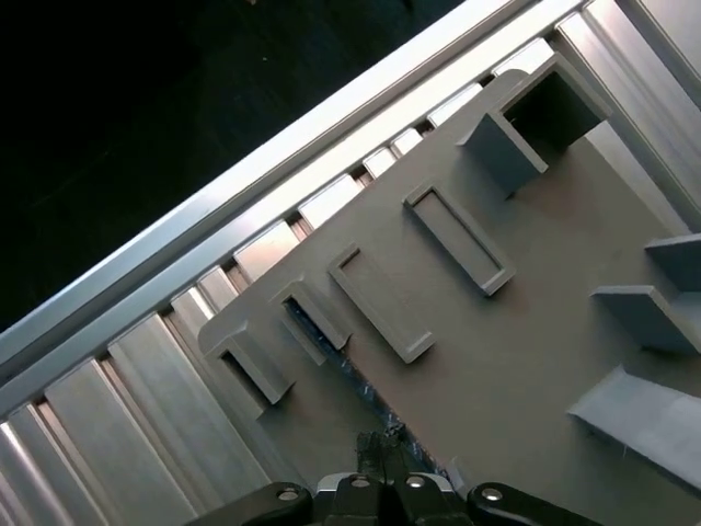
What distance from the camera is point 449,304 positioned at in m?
0.20

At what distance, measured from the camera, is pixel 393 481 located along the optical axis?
0.12 metres

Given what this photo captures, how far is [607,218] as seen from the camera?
20.3 cm

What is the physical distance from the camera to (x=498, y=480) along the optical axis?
0.20m

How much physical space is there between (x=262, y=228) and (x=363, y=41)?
963 millimetres

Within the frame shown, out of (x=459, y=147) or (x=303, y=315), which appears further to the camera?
(x=459, y=147)

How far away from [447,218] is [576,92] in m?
0.07

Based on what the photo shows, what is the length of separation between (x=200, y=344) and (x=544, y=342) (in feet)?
0.54

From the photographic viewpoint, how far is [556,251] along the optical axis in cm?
20.3

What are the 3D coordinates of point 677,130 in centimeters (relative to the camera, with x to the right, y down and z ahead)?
(16.1, -6.8, 21.1)

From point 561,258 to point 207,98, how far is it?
3.338 feet

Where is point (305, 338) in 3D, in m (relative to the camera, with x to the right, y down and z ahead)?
(-0.019, 0.029, 0.184)

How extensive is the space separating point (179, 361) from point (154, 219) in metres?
0.90

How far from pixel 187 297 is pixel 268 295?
0.04 m

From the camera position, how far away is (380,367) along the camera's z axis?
0.20 m

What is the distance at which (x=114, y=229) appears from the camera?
102.0 cm

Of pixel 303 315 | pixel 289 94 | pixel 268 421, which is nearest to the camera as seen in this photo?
pixel 303 315

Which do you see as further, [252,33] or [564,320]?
[252,33]

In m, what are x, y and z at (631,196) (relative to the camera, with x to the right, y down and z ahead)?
(0.134, -0.034, 0.203)

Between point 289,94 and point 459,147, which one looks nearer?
point 459,147

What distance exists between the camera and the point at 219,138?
1.02m

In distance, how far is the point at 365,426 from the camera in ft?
0.67

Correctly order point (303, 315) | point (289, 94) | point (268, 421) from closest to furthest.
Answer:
1. point (303, 315)
2. point (268, 421)
3. point (289, 94)
